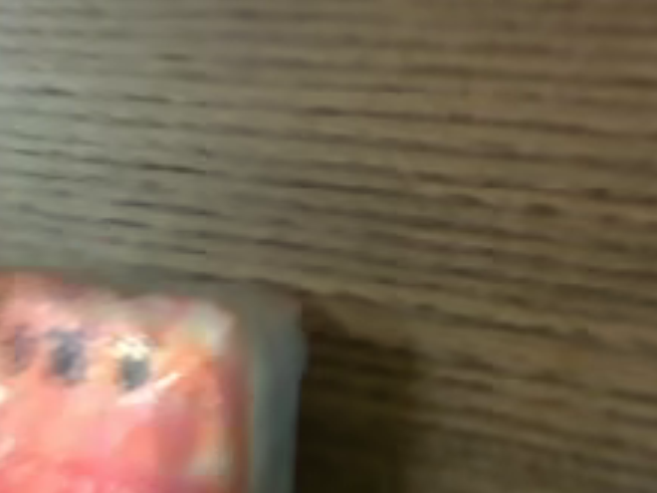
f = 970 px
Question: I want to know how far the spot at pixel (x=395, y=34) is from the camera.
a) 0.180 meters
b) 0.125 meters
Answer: b

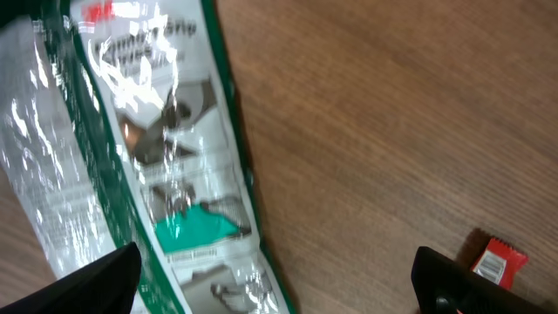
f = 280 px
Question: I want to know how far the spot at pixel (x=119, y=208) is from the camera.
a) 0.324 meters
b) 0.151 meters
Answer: b

